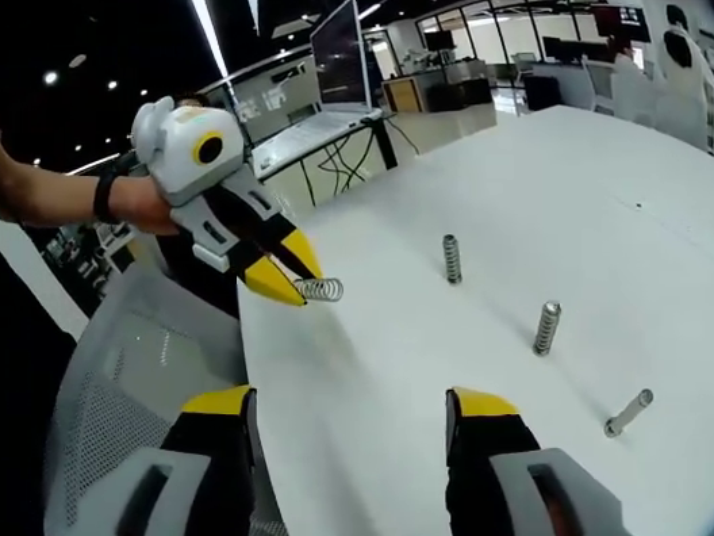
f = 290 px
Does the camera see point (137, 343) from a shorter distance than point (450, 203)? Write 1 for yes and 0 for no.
1
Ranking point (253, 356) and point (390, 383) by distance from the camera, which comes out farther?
Point (253, 356) lies farther out.
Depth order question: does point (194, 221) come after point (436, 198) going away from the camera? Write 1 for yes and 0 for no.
0
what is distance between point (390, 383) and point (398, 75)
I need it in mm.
5955mm or so.
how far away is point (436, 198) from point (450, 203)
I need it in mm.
Just about 36mm.
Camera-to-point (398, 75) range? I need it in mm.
4676mm.
